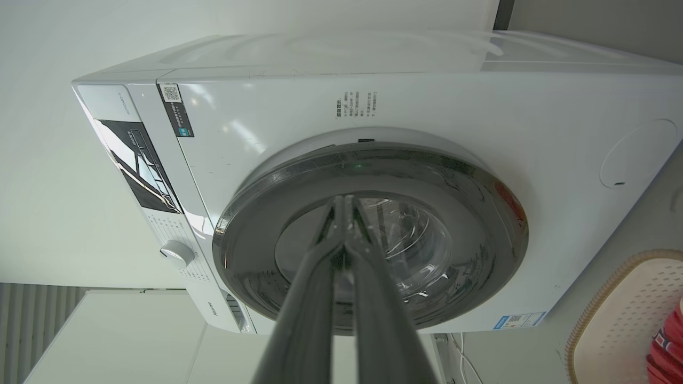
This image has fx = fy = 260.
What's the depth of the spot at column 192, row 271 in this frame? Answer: approx. 20.8in
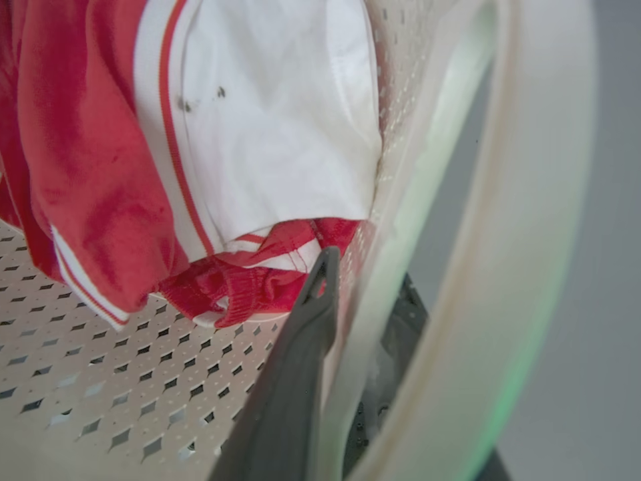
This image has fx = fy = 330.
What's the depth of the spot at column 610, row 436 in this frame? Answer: approx. 9.1in
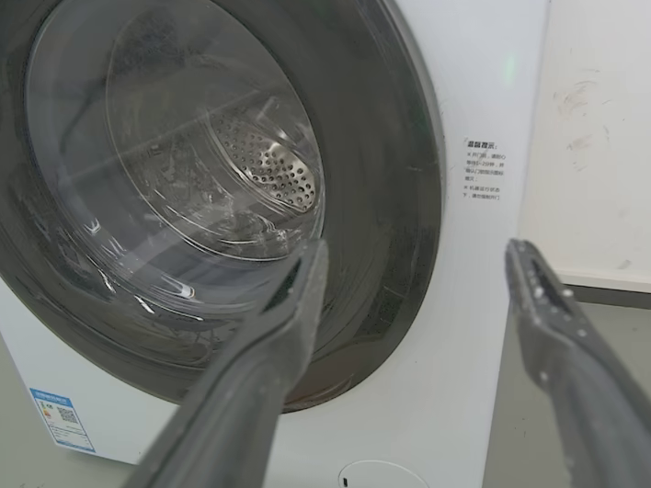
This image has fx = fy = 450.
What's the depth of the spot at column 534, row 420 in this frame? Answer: approx. 28.4in
